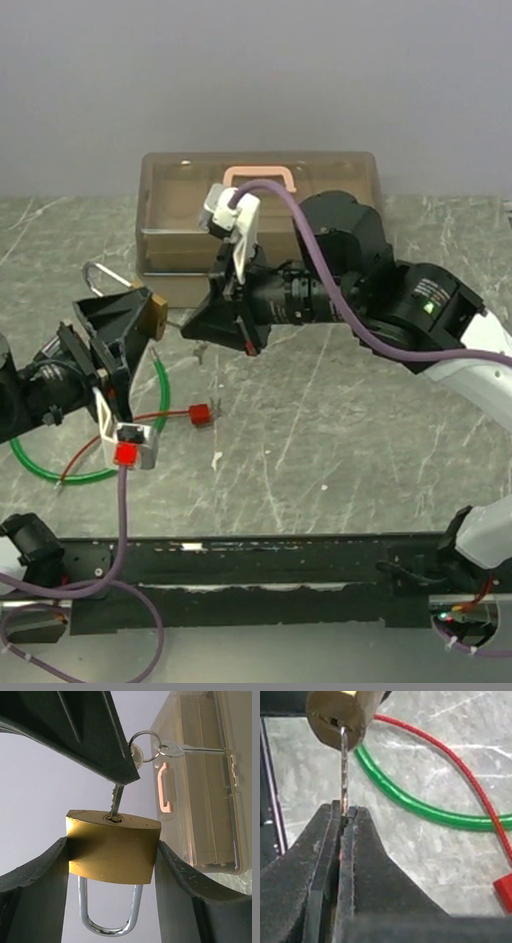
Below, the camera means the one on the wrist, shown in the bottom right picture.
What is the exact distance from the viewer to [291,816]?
0.568 m

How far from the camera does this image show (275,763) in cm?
58.2

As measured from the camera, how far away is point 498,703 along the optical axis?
1.845ft

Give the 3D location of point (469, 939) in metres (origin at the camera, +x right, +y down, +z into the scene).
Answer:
(0.005, 0.007, 0.034)

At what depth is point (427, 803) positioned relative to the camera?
548 mm

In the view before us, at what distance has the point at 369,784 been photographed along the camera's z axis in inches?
22.13

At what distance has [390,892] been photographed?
0.088 metres

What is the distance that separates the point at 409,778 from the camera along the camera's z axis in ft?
1.828

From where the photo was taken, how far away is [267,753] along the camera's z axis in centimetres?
58.4

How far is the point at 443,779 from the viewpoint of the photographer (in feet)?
1.811
